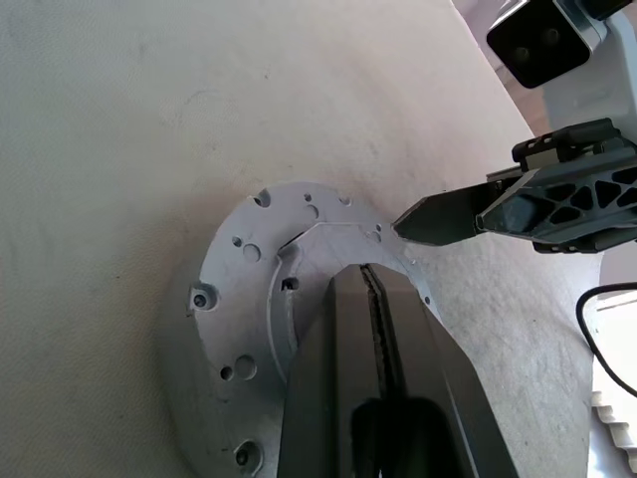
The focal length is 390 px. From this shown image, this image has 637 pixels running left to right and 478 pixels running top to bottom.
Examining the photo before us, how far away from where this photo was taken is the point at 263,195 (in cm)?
11.9

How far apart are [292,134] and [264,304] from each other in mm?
102

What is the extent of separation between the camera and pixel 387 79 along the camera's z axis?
0.274 meters

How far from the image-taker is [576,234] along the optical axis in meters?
0.144

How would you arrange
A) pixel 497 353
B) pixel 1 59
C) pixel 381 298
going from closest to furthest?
pixel 381 298 < pixel 1 59 < pixel 497 353

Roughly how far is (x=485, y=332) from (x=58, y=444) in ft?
0.660

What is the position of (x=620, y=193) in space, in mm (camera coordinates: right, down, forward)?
(102, -16, 131)

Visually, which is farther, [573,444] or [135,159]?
[573,444]

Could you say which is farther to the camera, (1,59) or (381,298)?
(1,59)

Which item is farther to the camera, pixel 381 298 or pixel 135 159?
pixel 135 159

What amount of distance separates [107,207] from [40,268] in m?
0.024

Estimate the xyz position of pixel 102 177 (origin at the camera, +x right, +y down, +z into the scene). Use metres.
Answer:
(-0.062, -0.018, 0.112)

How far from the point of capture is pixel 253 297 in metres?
0.099

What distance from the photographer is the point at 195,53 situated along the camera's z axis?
0.158m

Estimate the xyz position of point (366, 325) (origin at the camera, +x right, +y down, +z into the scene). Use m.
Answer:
(0.008, 0.015, 0.068)

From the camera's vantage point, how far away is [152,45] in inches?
5.68

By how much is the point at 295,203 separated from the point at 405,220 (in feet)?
0.239

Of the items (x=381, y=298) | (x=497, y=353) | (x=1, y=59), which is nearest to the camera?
(x=381, y=298)

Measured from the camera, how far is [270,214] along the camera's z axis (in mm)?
116

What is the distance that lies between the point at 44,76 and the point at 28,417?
9.3 cm

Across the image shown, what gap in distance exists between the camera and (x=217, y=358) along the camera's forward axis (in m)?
0.087

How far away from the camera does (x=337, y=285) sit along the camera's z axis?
0.276ft

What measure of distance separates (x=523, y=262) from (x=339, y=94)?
188 millimetres
